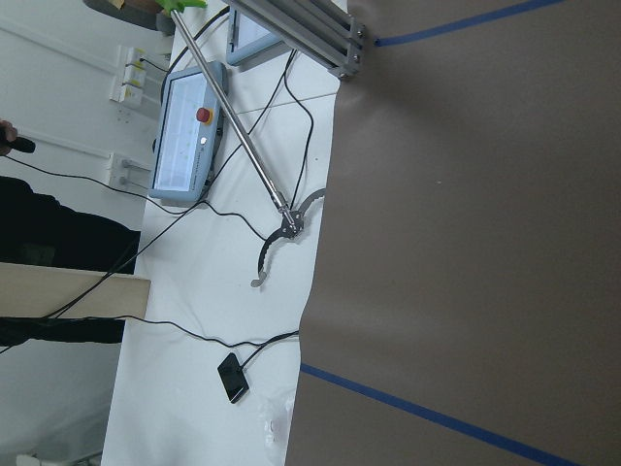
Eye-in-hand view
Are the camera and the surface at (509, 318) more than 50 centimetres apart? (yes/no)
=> no
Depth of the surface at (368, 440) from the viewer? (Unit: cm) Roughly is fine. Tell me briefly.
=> Estimated at 46 centimetres.
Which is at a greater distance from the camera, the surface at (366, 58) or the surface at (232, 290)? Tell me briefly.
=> The surface at (232, 290).
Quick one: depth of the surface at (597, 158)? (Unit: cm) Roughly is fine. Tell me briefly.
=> Around 36 centimetres.
